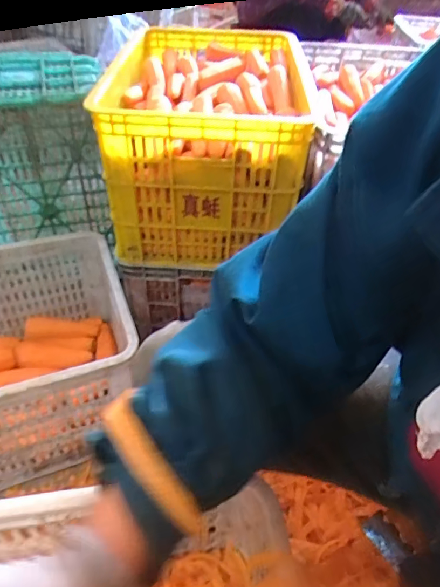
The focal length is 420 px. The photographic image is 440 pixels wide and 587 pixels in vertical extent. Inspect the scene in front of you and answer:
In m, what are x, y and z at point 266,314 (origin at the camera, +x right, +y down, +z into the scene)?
(0.031, 0.014, 0.281)

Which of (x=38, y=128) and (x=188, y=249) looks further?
(x=38, y=128)

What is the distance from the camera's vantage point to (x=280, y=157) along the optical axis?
652 mm

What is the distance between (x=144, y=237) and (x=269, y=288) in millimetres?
527

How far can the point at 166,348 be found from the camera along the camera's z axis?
0.294 metres

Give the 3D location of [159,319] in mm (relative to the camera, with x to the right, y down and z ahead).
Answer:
(-132, 57, 909)

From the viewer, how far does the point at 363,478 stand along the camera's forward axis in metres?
0.416

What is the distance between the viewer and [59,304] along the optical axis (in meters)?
0.989

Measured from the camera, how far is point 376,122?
210 mm

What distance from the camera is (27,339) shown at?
0.931 meters

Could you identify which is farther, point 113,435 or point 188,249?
point 188,249

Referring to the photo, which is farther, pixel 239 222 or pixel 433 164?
pixel 239 222

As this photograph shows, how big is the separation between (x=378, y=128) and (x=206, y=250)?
587 millimetres

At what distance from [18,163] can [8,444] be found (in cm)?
61.2

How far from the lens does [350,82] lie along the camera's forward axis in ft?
2.953

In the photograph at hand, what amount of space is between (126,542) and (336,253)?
20.0 cm

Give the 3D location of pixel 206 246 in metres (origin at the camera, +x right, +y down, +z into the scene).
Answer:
(-0.025, -0.088, 0.781)

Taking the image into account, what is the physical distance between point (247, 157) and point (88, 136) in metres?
0.620

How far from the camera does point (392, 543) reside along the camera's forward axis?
17.52 inches

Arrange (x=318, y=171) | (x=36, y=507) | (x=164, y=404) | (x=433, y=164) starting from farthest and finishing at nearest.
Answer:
(x=318, y=171) > (x=36, y=507) > (x=164, y=404) > (x=433, y=164)

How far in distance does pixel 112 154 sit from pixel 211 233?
0.215 meters

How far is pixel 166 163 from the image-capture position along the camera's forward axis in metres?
0.663

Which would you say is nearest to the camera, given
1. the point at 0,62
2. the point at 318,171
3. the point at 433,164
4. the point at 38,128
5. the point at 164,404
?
the point at 433,164
